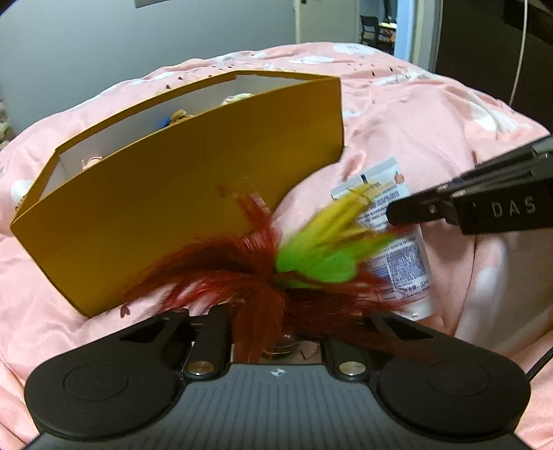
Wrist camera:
The real-world distance between the feather toy seen at (262, 277) and the surface at (148, 40) is approximately 203.9 cm.
Looking at the surface at (465, 125) and the feather toy seen at (262, 277), the camera sits closer to the feather toy seen at (262, 277).
Going straight from the mustard-yellow cardboard box seen at (180, 193) to the chair seen at (373, 27) covers 464.3 cm.
Relative to the surface at (435, 202), the mustard-yellow cardboard box seen at (180, 193) is further back by 7.0 cm.
Of the surface at (148, 40) and the chair seen at (373, 27), the camera is closer to the surface at (148, 40).
In camera coordinates, the surface at (133, 181) has a depth of 15.0 cm.
The range from the camera to the surface at (112, 293) is 18.0 cm.
